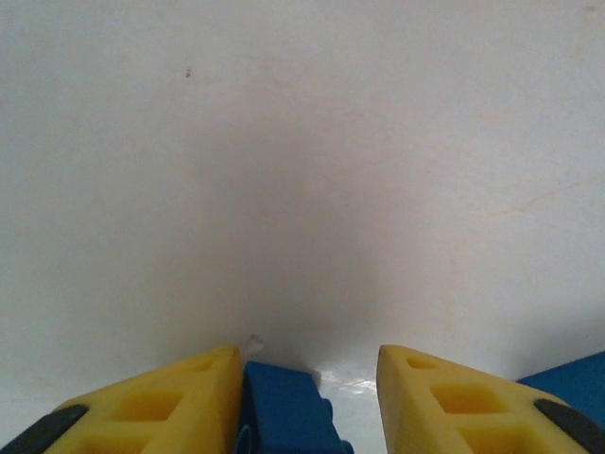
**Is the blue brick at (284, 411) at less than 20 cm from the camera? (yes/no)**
Yes.

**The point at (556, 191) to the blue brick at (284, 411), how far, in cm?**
9.8 cm.

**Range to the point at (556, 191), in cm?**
10.9 cm.

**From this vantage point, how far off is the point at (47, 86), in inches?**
3.4 in.

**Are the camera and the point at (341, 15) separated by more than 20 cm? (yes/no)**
No.

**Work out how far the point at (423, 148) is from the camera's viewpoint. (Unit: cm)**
10.1 cm.

